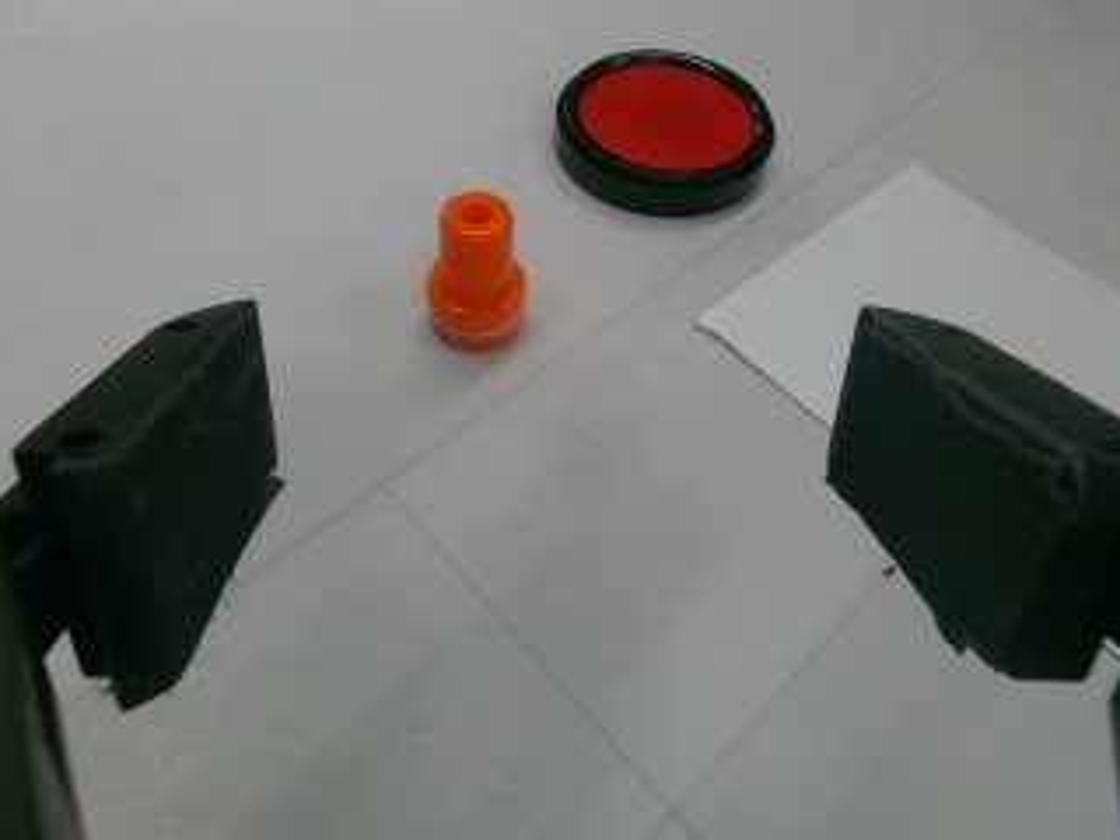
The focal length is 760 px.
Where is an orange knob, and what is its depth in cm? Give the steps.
Pixel: (474, 278)
Edges: (477, 194), (477, 351)
Apparent size = 351 - 194 = 157 px
True size: about 3.9 cm
Distance from the camera = focal length * true size / apparent size = 760 * 3.9 / 157 = 18.9 cm
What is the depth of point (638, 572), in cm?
16.8
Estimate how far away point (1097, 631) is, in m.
0.07
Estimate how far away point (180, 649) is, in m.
0.08
